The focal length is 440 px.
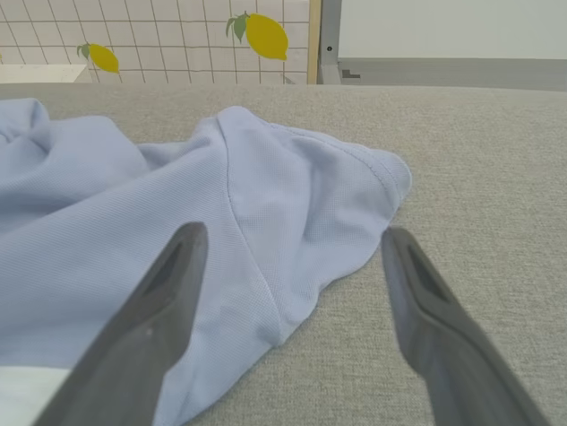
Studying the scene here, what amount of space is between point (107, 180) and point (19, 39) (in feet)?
2.766

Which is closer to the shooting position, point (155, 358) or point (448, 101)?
point (155, 358)

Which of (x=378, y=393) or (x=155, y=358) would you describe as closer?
(x=155, y=358)

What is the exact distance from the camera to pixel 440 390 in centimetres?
7.6

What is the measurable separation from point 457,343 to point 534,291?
180mm

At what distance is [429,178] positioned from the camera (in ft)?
0.943

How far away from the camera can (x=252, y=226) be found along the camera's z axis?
0.710ft

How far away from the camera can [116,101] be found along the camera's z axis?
0.368 meters

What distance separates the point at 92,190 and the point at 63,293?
0.054m

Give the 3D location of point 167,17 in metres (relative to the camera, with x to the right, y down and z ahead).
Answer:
(-0.219, -0.372, 0.822)

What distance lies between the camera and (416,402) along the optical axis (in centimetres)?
18.3

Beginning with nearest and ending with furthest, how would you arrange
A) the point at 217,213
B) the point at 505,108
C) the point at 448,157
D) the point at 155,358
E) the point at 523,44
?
the point at 155,358
the point at 217,213
the point at 448,157
the point at 505,108
the point at 523,44

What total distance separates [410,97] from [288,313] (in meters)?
0.254

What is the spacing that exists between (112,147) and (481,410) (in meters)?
0.224

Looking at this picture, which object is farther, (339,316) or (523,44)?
(523,44)

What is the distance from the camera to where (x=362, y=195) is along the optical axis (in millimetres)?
239

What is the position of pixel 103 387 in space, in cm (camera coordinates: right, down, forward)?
(-2.6, 2.6, 6.5)

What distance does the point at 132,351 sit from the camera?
0.072 m

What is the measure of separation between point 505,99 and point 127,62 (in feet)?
2.463

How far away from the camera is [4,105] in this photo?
274 millimetres

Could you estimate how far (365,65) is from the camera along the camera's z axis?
1.085m

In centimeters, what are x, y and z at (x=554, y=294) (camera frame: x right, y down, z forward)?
(13.7, 4.1, 22.5)

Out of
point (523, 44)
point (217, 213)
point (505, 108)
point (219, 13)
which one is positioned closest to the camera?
point (217, 213)
